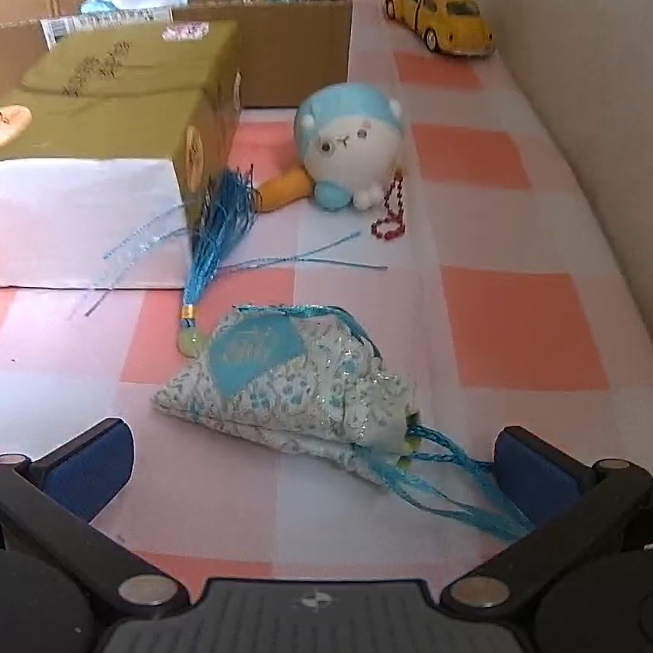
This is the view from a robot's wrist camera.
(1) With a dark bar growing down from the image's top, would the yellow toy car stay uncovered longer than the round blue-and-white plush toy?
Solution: No.
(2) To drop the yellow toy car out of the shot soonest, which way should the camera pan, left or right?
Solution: Left.
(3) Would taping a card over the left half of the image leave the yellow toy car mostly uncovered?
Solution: Yes.
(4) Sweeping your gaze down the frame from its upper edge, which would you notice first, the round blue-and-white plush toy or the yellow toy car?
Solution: The yellow toy car.
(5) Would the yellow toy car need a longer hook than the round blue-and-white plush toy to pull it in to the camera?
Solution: Yes.
